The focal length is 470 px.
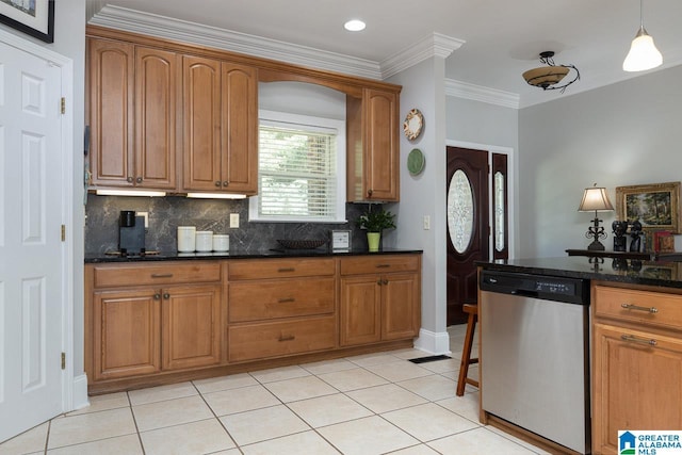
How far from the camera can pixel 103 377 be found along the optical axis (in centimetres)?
301

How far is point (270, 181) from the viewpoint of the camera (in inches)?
170

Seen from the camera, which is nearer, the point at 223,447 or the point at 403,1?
the point at 223,447

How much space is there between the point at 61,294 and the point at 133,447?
39.9 inches

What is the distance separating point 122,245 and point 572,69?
4.63 metres

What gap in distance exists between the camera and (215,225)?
4.00m

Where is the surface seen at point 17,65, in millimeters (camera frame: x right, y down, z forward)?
(-1702, -853, 2455)

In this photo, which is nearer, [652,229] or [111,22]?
[111,22]

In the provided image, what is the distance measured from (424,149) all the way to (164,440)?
121 inches

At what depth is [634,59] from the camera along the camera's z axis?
8.52ft

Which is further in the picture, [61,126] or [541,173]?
[541,173]

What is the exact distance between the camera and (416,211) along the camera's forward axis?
436 centimetres

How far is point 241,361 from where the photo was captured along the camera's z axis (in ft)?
11.4

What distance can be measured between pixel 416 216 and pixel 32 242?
300 centimetres

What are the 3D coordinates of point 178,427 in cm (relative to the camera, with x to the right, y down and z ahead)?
(-89, 110, 255)

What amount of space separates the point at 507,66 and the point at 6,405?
489 cm

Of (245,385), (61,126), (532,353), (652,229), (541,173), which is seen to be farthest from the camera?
(541,173)

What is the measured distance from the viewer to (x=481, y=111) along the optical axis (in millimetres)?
5535

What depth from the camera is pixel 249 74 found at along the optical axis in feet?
12.4

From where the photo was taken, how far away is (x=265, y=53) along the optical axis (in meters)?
4.16

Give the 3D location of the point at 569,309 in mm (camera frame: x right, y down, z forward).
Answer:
(1039, 373, 2119)

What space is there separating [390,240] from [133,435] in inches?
115

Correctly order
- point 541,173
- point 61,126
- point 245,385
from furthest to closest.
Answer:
point 541,173, point 245,385, point 61,126
